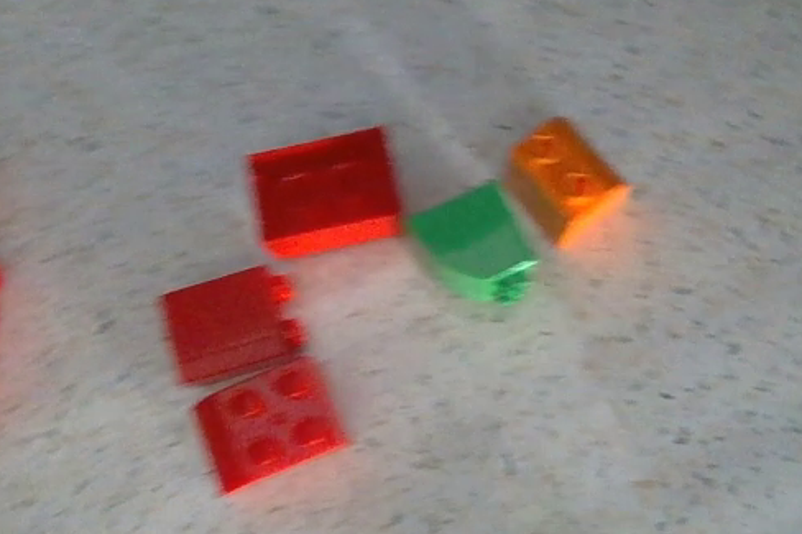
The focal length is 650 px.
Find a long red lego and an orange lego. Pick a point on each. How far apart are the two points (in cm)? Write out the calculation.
Long red lego: at (230, 329), depth ≈ 21.4 cm
Orange lego: at (567, 188), depth ≈ 19.7 cm
Difference across the image ≈ 11.6 cm
Depth difference = 21.4 - 19.7 = 1.7 cm
Distance = √(difference across the image² + depth difference²) = √(11.6² + 1.7²) = 11.7 cm
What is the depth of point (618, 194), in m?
0.21
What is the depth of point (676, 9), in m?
0.24
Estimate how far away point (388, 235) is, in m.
0.22
